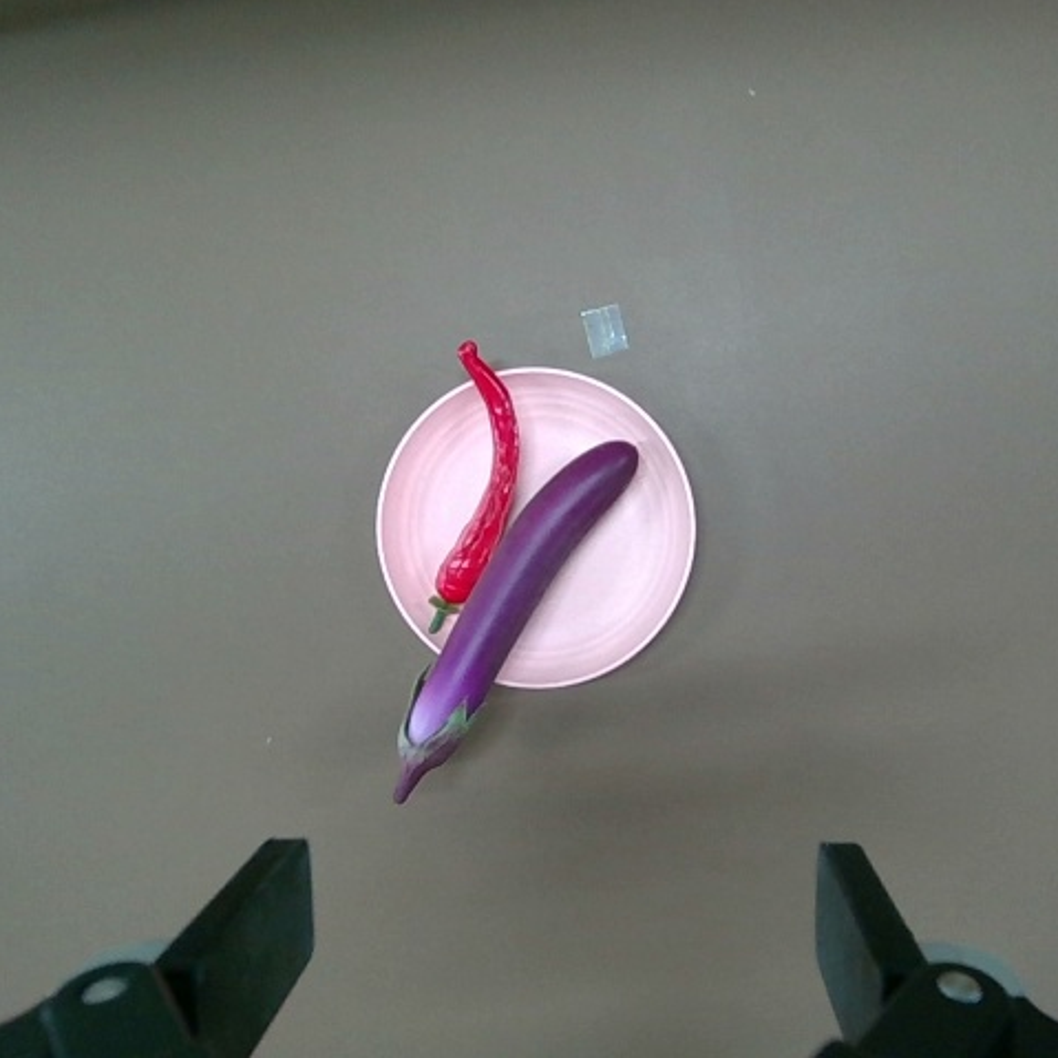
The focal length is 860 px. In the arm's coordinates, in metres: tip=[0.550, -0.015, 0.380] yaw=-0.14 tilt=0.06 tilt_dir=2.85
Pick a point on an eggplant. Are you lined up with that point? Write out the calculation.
Eggplant: at (566, 506)
Going straight down, the gripper lands at: (641, 590)
Error right in the picture ≈ -0.042 m
Error up in the picture ≈ 0.054 m
Picture right, in the arm's axes = (cos(yaw), sin(yaw)) = (cos(-0.14), sin(-0.14)) = (0.990, -0.140)
Picture up, in the arm's axes = (-sin(yaw), cos(yaw)) = (0.140, 0.990)
Move = error right · picture right + error up · picture up = -0.042 · (0.990, -0.140) + 0.054 · (0.140, 0.990) = (-0.034, 0.059) m
Target = tip + move = (0.550, -0.015) + (-0.034, 0.059) = (0.516, 0.044) m
Distance to move = √((-0.034)² + 0.059²) = 0.068 m
Lined up (within 0.02 m)? 0.068 ≥ 0.02, so no
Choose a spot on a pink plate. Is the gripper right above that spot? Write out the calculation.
Pink plate: at (610, 599)
Going straight down, the gripper lands at: (641, 590)
Error right in the picture ≈ -0.019 m
Error up in the picture ≈ -0.007 m
Picture right, in the arm's axes = (cos(yaw), sin(yaw)) = (cos(-0.14), sin(-0.14)) = (0.990, -0.140)
Picture up, in the arm's axes = (-sin(yaw), cos(yaw)) = (0.140, 0.990)
Move = error right · picture right + error up · picture up = -0.019 · (0.990, -0.140) + (-0.007) · (0.140, 0.990) = (-0.020, -0.004) m
Target = tip + move = (0.550, -0.015) + (-0.020, -0.004) = (0.530, -0.019) m
Distance to move = √((-0.020)² + (-0.004)²) = 0.02040 m
Lined up (within 0.02 m)? 0.02040 ≥ 0.02, so no
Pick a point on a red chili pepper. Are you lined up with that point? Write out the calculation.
Red chili pepper: at (464, 566)
Going straight down, the gripper lands at: (641, 590)
Error right in the picture ≈ -0.107 m
Error up in the picture ≈ 0.017 m
Picture right, in the arm's axes = (cos(yaw), sin(yaw)) = (cos(-0.14), sin(-0.14)) = (0.990, -0.140)
Picture up, in the arm's axes = (-sin(yaw), cos(yaw)) = (0.140, 0.990)
Move = error right · picture right + error up · picture up = -0.107 · (0.990, -0.140) + 0.017 · (0.140, 0.990) = (-0.104, 0.032) m
Target = tip + move = (0.550, -0.015) + (-0.104, 0.032) = (0.446, 0.017) m
Distance to move = √((-0.104)² + 0.032²) = 0.109 m
Lined up (within 0.02 m)? 0.109 ≥ 0.02, so no
